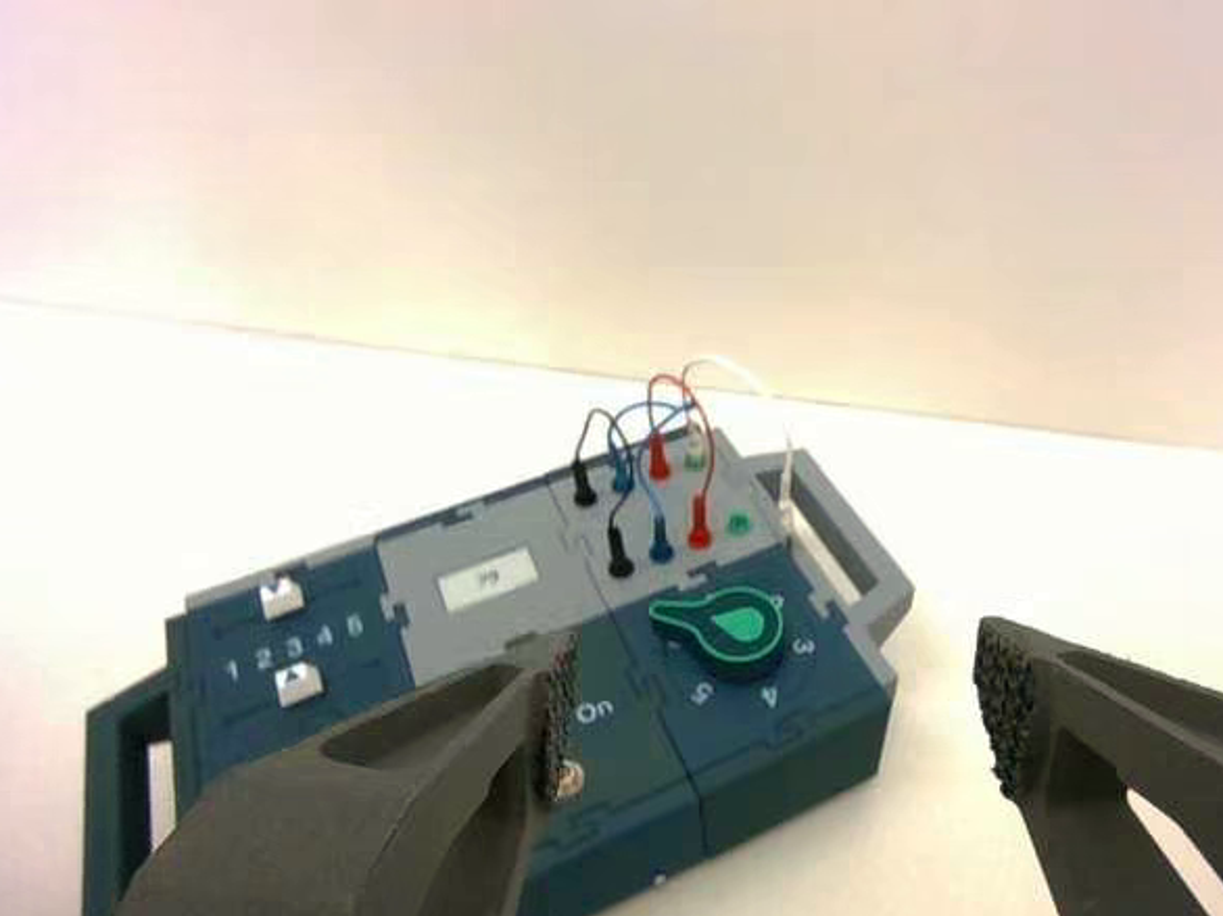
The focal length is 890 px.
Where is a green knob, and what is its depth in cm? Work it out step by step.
Position in the image: (723, 624)
Edge pixels: (681, 644), (784, 625)
Apparent span = √((784 - 681)² + (644 - 625)²) = 105 px
Real span ≈ 4.9 cm
Distance from the camera = focal length · real span / apparent span = 890 · 4.9 / 105 = 41.5 cm
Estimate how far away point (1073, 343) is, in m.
0.593
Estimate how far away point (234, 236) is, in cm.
69.2
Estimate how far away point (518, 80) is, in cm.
55.1
